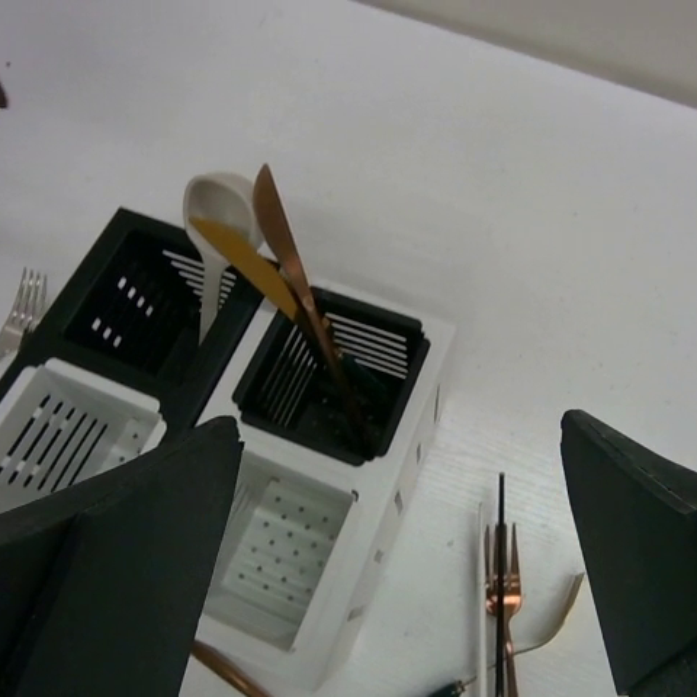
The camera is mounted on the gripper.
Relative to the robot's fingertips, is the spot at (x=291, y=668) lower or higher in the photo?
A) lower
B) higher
A) lower
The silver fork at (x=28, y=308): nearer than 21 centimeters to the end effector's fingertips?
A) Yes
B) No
B) No
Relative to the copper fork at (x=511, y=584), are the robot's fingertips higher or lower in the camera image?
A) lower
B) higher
B) higher
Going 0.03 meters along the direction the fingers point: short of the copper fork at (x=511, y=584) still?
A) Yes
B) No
A) Yes
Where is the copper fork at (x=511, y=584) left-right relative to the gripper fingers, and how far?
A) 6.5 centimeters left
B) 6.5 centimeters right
B) 6.5 centimeters right
